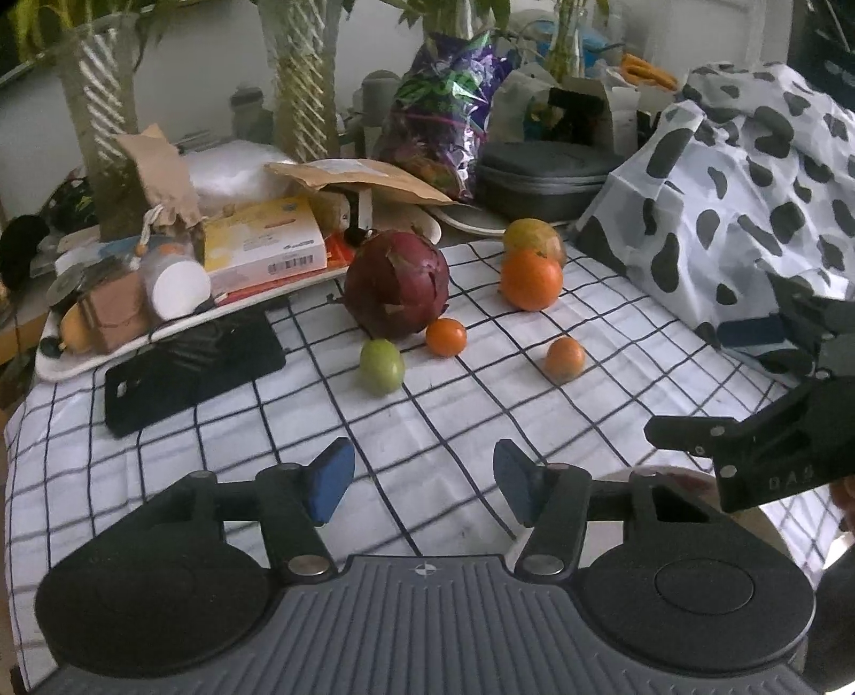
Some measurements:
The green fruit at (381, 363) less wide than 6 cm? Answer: Yes.
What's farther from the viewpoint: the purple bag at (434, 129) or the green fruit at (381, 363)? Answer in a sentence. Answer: Of the purple bag at (434, 129) and the green fruit at (381, 363), the one farther from the camera is the purple bag.
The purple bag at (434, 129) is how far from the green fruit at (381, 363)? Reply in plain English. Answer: Straight-line distance, the green fruit at (381, 363) to the purple bag at (434, 129): 28.7 cm.
